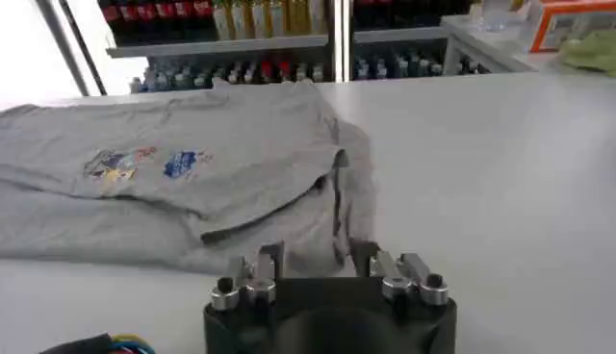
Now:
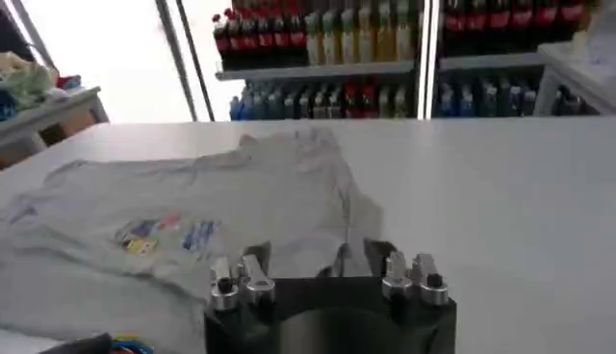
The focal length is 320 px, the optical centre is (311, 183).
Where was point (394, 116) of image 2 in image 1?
hidden
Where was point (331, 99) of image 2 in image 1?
[246, 77]
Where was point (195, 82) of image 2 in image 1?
[83, 62]
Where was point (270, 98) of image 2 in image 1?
[178, 78]
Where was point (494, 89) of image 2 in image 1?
[405, 63]
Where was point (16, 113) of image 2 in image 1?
out of view
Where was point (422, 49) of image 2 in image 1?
[335, 21]
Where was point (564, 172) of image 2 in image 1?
[478, 123]
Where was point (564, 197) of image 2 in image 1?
[481, 145]
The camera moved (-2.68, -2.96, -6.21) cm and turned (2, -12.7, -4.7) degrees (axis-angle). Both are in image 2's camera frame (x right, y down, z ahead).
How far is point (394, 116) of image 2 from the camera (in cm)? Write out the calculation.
In image 1: hidden, so can't triangulate
Depth ≈ 138.6 cm
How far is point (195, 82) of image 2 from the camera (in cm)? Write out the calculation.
In image 1: (83, 62)
Lens distortion: small
Without the rotation = (83, 62) rotated by (-2, 12.7, 4.7) degrees = (187, 74)
Disparity in x = 187 - 195 = -8 px, too small to triangulate
Depth ≈ 227.3 cm
